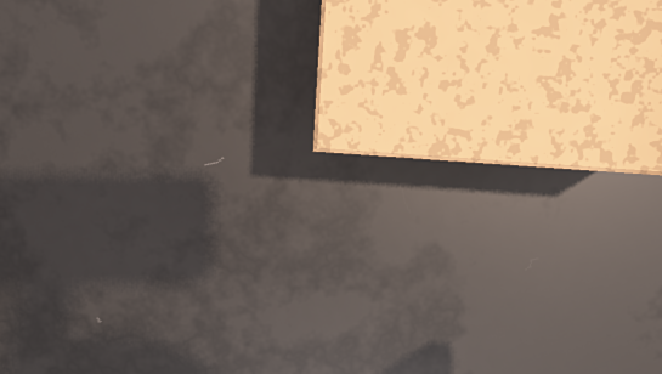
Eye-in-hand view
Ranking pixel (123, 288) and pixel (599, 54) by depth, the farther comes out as pixel (123, 288).
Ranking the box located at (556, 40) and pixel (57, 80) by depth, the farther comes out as pixel (57, 80).
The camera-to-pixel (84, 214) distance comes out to 17.9 centimetres.
